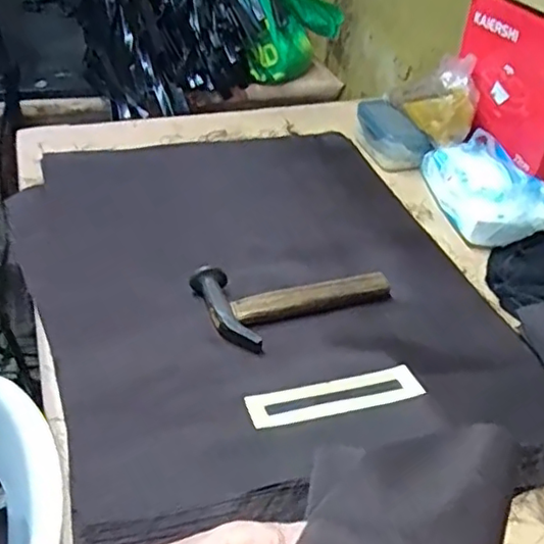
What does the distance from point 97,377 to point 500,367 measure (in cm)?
39.6

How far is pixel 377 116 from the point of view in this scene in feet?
3.28

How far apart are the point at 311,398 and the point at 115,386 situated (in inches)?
7.02

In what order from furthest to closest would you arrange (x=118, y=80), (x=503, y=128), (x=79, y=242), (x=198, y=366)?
(x=118, y=80), (x=503, y=128), (x=79, y=242), (x=198, y=366)

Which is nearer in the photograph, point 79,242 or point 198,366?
point 198,366

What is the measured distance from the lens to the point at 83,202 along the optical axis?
846 mm

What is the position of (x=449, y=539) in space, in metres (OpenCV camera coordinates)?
(0.065, 0.098, 0.223)

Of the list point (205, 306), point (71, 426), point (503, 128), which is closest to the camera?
point (71, 426)

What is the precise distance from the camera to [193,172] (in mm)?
904

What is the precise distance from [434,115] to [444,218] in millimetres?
154

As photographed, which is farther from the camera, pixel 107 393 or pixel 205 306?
pixel 205 306

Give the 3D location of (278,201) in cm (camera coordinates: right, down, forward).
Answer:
(0.8, -9.4, 85.4)

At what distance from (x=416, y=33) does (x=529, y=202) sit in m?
0.72

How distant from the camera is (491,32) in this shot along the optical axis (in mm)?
919

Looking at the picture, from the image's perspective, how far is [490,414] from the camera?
0.57m

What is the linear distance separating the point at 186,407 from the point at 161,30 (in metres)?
0.85

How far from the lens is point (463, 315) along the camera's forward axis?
69.9cm

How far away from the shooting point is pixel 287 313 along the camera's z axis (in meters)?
0.66

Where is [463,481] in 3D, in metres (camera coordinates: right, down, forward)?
(0.079, 0.086, 0.253)

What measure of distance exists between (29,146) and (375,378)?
0.65 m

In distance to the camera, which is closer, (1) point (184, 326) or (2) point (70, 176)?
(1) point (184, 326)

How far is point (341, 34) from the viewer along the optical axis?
1621 mm

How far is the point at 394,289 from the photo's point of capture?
0.72 meters
